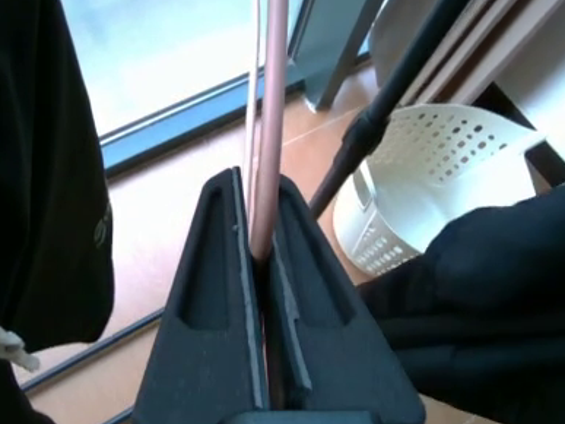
### Is pixel (x=318, y=104) or is pixel (x=64, y=325) the farther one from the camera?
pixel (x=318, y=104)

### Is pixel (x=409, y=136) in front of pixel (x=491, y=95), as seen from the camera? (yes/no)
yes

### Depth estimate for pixel (x=62, y=410), please.
0.99 m

### what is distance of pixel (x=562, y=135) to the camera
1.22 m

### What's the depth of pixel (x=294, y=92) in this frame?
1.46 m

